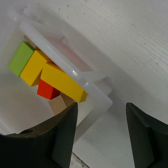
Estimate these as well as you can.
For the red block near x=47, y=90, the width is 3.0 centimetres.
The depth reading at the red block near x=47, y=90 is 19.8 centimetres.
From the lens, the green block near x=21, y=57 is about 19.9 centimetres away.
